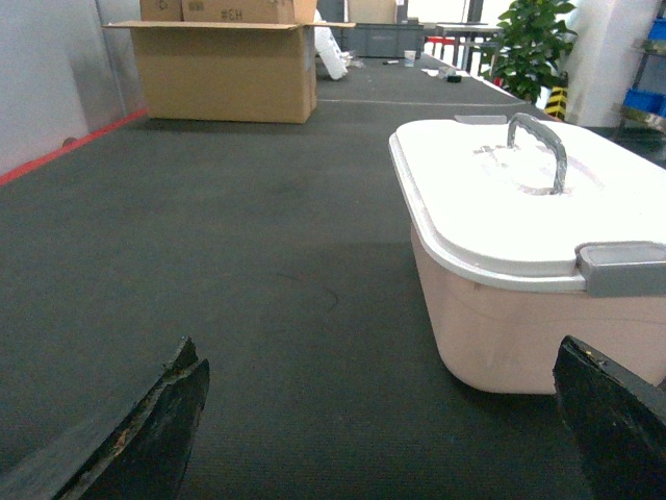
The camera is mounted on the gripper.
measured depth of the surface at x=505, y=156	41 centimetres.
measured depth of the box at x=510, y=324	29 centimetres.
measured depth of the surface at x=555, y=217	30 centimetres.
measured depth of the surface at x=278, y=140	105 centimetres.
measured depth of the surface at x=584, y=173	38 centimetres.
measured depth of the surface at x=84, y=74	107 centimetres.
